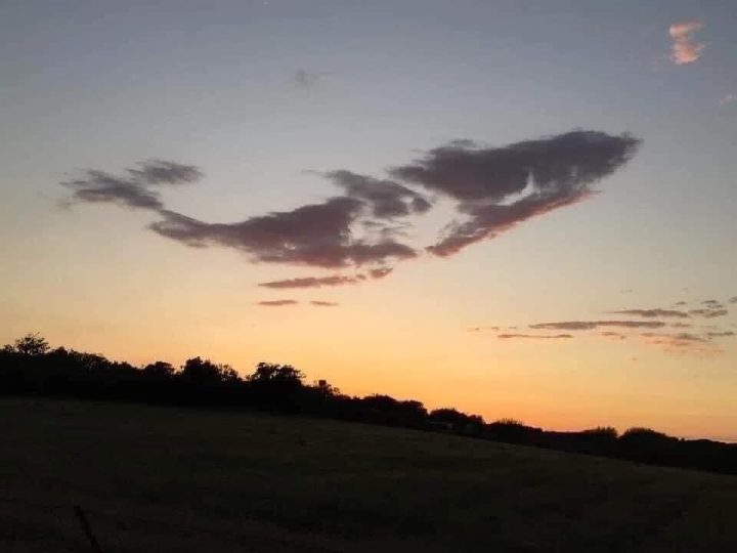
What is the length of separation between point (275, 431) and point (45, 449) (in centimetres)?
1690

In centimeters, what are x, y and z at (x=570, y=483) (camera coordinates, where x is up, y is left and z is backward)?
(-809, -789, -3478)

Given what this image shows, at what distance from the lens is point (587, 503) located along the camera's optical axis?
29672mm

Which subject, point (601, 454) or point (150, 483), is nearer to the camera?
point (150, 483)

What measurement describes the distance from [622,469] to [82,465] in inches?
1049

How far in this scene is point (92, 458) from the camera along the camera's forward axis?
104 feet

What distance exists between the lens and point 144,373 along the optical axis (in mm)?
72438

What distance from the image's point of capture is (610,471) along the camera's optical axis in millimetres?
41938

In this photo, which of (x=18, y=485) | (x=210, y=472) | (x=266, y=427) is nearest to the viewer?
(x=18, y=485)

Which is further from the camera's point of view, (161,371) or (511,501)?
(161,371)

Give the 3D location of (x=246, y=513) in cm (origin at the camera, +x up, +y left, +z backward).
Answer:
(-624, 322, -2344)

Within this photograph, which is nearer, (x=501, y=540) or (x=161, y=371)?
(x=501, y=540)

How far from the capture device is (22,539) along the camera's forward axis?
18453 millimetres

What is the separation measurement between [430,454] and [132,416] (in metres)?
18.7

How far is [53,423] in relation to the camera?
42812 mm

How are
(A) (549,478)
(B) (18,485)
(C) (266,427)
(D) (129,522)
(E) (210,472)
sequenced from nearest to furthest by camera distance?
(D) (129,522) < (B) (18,485) < (E) (210,472) < (A) (549,478) < (C) (266,427)

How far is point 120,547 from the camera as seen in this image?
18.1m

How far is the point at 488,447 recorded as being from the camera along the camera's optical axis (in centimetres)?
5172

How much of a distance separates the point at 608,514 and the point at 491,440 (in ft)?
113

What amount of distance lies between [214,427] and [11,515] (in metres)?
27.4

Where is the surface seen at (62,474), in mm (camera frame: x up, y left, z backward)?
(-6101, 9412, -27438)

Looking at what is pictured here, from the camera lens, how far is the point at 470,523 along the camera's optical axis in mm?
24203

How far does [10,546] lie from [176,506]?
6.24 meters
